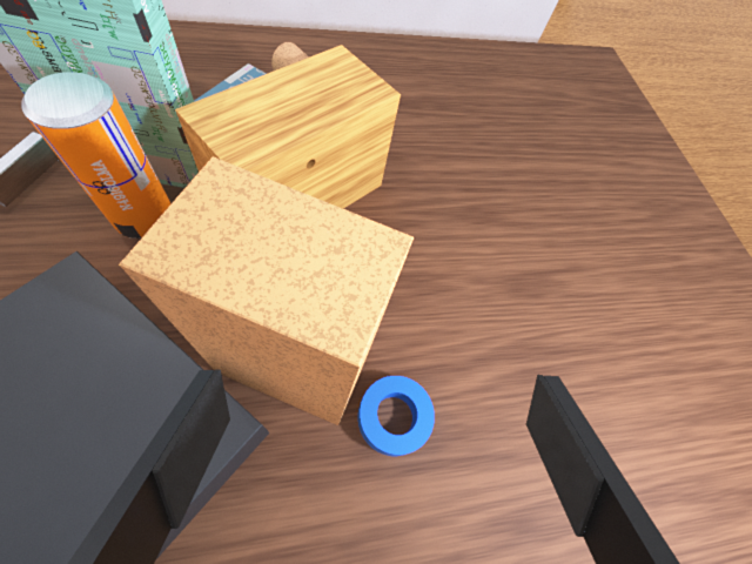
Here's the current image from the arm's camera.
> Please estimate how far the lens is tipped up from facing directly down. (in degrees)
29
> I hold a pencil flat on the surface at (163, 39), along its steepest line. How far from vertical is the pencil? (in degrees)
0
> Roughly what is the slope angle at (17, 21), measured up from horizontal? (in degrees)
90
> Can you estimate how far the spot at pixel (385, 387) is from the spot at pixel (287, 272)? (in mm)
172
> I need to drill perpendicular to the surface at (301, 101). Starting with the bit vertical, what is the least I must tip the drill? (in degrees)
0
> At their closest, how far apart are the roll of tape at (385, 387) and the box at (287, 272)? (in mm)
10
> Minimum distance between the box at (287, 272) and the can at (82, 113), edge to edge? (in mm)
117
